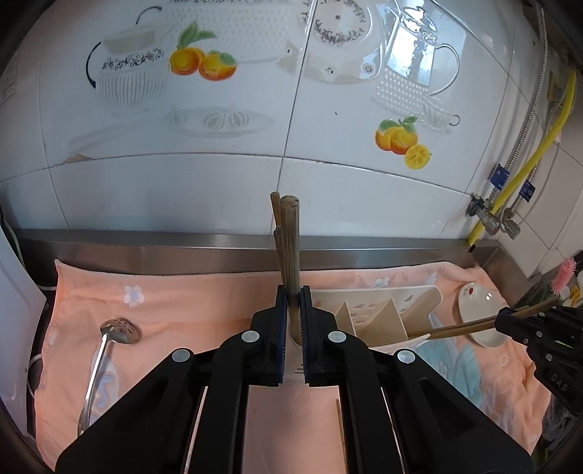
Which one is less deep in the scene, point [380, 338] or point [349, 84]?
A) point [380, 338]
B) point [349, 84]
B
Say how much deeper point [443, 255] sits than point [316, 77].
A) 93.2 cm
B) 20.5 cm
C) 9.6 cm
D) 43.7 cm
B
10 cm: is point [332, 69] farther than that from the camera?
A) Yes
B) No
A
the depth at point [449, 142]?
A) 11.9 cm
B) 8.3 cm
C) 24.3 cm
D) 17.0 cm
C
